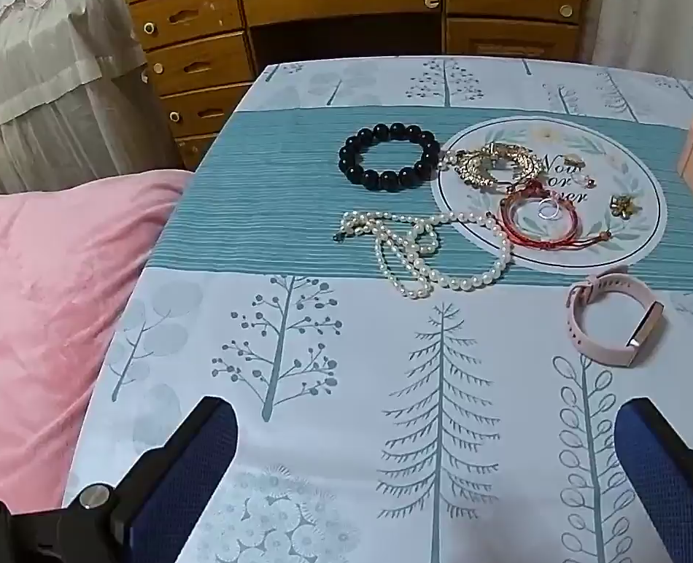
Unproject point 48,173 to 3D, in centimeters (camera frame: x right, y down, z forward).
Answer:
(-107.4, -36.6, 130.2)

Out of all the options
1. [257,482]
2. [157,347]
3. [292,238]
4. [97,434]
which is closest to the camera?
[257,482]

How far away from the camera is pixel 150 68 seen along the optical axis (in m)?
1.105

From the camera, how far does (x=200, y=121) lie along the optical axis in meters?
1.246

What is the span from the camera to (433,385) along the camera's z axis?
0.814 ft

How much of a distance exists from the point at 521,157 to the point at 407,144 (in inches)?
4.11

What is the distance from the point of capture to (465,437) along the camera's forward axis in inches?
8.87

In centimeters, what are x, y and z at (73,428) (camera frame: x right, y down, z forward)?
(-31.7, 16.3, 42.3)

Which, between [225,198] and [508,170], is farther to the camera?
[225,198]

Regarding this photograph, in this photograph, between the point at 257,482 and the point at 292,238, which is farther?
the point at 292,238

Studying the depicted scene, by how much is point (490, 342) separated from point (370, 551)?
0.460 ft

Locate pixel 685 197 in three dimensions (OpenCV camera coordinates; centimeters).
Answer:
(29.3, -7.4, 30.6)

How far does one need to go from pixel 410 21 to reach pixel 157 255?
0.899m

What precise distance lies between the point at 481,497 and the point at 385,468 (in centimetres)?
5.3

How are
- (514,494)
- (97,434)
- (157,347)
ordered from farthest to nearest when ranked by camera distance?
(157,347) → (97,434) → (514,494)

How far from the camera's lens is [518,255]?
0.296 metres

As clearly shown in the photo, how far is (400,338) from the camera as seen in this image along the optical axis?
27.1 centimetres

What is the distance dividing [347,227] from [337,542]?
0.705 feet

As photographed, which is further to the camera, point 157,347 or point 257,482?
point 157,347

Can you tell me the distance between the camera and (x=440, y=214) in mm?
333

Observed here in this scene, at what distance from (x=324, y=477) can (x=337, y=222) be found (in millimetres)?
192

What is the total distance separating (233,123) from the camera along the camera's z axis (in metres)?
0.470

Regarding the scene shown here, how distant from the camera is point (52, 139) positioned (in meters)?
1.195
